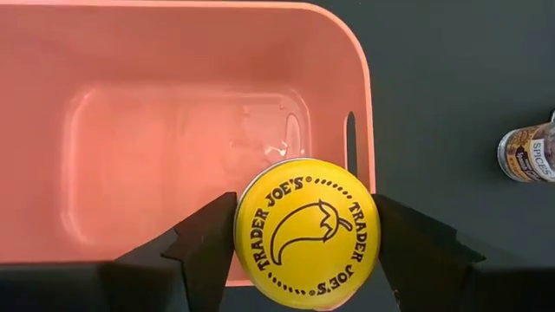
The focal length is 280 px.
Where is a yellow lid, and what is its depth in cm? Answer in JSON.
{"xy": [307, 221], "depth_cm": 8.8}
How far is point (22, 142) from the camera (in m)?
0.165
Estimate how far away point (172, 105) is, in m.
0.205
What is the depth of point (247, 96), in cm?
20.8
